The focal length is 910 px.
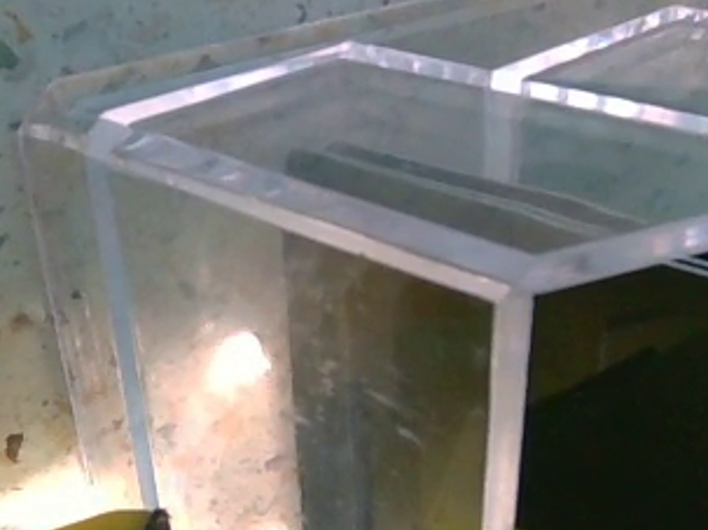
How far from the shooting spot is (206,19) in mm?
86

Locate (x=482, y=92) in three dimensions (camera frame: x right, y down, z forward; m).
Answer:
(0.013, -0.018, 0.094)

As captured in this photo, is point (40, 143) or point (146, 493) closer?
point (40, 143)

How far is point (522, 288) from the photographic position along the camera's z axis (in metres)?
0.064

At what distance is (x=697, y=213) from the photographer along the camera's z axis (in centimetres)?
6.8

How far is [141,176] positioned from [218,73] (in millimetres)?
15

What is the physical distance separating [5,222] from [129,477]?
1.37 inches

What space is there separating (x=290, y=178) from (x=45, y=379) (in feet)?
0.122

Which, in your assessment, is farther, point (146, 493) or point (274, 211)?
point (146, 493)

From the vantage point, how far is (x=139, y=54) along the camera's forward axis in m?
0.084

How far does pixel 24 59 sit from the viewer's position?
7.8 centimetres

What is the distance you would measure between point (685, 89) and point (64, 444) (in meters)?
0.075

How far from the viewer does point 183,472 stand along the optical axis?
0.105 m

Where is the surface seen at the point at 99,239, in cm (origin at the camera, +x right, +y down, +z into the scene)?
(-2.5, -0.3, 8.7)

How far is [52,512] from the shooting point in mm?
101

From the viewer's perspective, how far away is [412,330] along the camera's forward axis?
2.87 inches

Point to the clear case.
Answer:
(300, 342)
